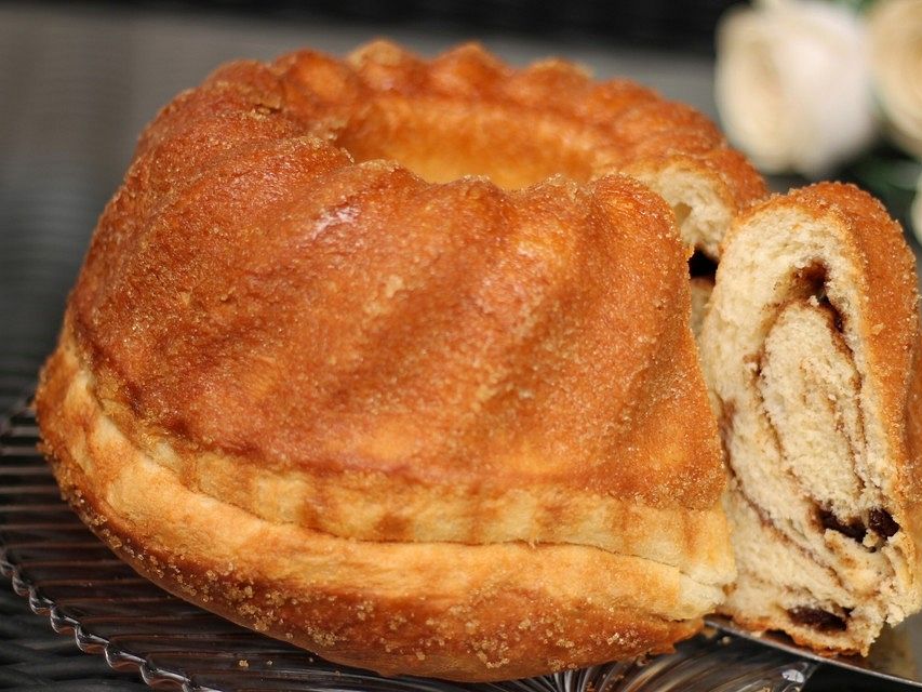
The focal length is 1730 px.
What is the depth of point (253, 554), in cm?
39.8
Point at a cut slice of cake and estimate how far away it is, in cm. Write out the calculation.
Position in the image: (826, 417)
Edges: (810, 187), (839, 651)
Span in the image = √((839 − 810)² + (651 − 187)²) = 465 px
Actual span ≈ 11.5 cm
Depth = focal length × actual span ÷ span in the image = 1730 × 11.5 ÷ 465 = 42.8 cm
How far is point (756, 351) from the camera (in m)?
0.43
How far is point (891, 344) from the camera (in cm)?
41.5
